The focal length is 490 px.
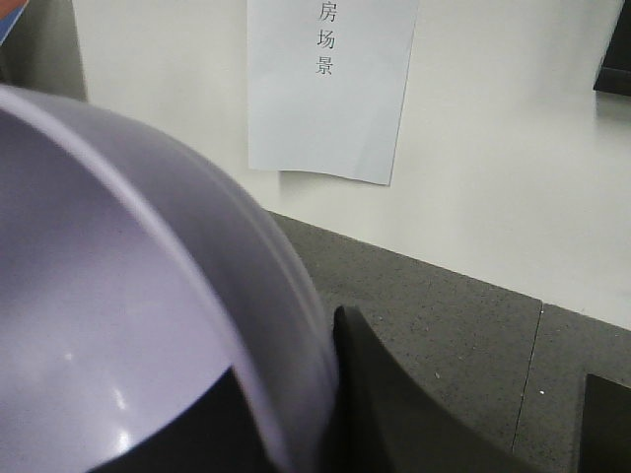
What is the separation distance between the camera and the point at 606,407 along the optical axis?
521 mm

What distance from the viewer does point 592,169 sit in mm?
556

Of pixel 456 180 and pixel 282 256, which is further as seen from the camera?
pixel 456 180

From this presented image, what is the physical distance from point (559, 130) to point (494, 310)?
24.0 cm

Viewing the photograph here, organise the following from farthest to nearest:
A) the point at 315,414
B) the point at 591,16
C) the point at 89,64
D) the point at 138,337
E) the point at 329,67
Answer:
the point at 89,64
the point at 329,67
the point at 591,16
the point at 138,337
the point at 315,414

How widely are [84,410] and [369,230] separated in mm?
615

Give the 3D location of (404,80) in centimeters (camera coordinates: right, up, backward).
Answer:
(10.9, 17.1, -60.6)

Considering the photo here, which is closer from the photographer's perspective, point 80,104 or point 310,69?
point 80,104

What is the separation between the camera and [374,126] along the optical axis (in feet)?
2.13

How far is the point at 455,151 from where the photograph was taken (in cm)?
62.0

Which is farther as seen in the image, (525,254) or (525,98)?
(525,254)

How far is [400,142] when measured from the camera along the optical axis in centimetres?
65.0

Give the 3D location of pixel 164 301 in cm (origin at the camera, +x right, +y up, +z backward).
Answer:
(-4.7, -2.5, -15.2)

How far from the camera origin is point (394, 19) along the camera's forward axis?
575mm

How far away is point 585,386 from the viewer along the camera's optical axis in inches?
21.57

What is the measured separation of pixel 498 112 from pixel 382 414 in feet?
1.84

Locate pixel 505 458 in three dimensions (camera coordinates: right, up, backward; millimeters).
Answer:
(24, -30, -62)

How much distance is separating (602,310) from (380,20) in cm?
45.9

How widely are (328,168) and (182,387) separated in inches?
22.35

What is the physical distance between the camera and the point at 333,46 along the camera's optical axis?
611 millimetres

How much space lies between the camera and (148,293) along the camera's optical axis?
0.496 feet

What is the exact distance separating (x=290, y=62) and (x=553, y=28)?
0.30 m

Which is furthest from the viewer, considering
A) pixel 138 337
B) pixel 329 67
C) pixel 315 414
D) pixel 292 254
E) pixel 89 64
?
pixel 89 64
